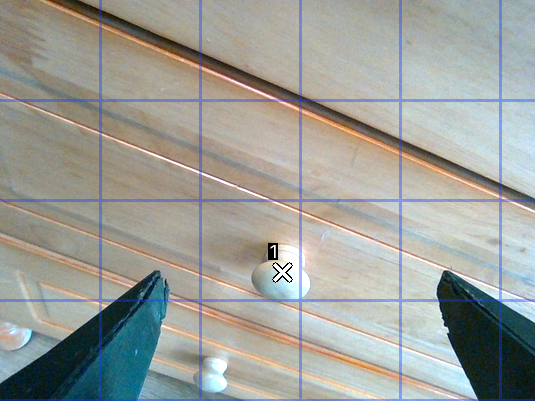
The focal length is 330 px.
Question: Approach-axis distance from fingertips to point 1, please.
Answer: 3.0 centimetres

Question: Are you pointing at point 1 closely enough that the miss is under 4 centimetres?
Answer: Yes

